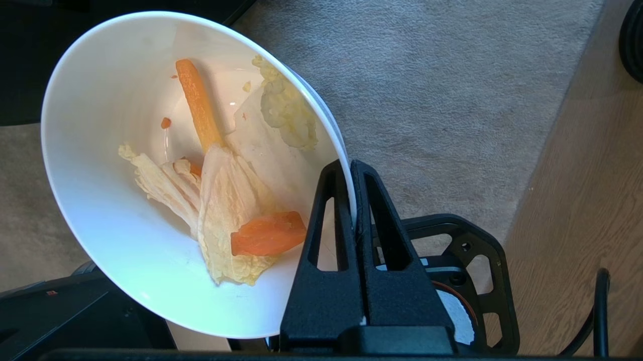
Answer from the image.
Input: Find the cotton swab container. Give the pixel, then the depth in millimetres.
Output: Cotton swab container not visible
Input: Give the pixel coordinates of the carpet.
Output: (442, 89)
